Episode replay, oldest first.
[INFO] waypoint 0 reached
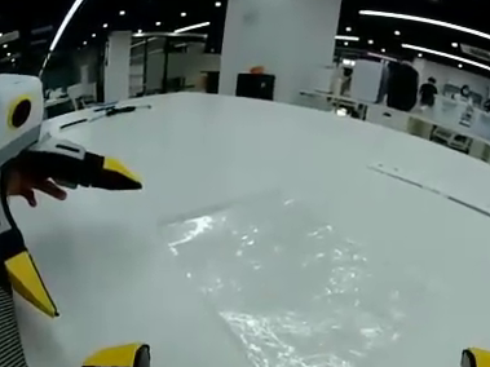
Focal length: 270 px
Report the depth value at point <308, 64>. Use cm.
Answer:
Around 241 centimeters
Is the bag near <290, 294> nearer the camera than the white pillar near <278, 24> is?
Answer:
Yes
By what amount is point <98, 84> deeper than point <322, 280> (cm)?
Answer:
Around 458 centimeters
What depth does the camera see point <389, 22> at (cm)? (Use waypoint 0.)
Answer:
Around 383 centimeters
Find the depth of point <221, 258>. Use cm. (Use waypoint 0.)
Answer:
Around 24 centimeters
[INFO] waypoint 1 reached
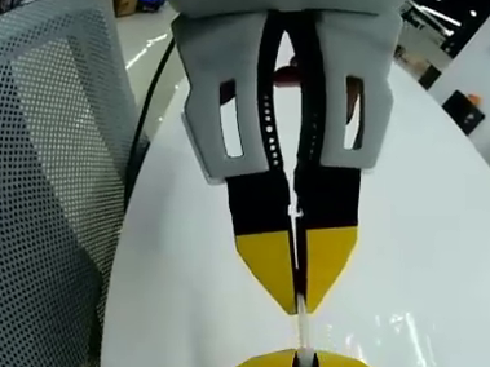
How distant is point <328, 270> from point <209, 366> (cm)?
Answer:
Around 10 centimeters
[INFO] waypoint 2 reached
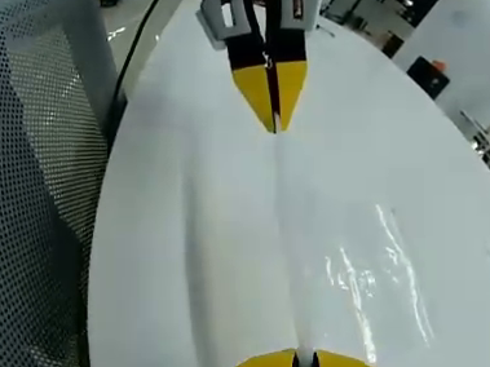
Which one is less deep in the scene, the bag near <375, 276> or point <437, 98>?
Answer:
The bag near <375, 276>
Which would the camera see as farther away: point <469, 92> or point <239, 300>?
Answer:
Point <469, 92>
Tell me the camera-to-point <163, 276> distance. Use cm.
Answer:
Around 16 centimeters
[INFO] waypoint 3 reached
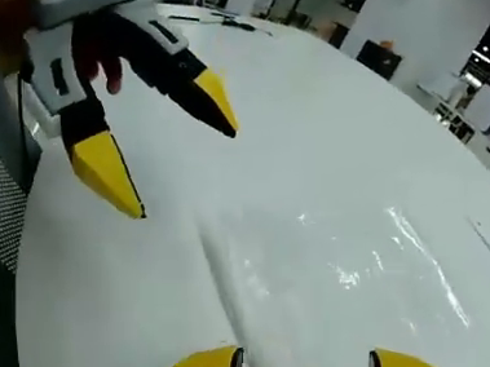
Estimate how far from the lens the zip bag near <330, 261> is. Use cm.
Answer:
Around 22 centimeters
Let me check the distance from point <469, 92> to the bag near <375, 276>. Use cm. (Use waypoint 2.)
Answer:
Around 242 centimeters
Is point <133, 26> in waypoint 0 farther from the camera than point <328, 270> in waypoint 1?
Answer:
Yes
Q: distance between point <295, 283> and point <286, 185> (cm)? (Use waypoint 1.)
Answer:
Around 5 centimeters
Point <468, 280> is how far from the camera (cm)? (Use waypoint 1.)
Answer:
Around 28 centimeters
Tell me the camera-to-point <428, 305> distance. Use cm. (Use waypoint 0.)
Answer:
Around 17 centimeters
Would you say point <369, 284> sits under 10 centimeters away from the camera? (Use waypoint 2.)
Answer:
No
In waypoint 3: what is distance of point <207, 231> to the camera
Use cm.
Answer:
Around 21 centimeters
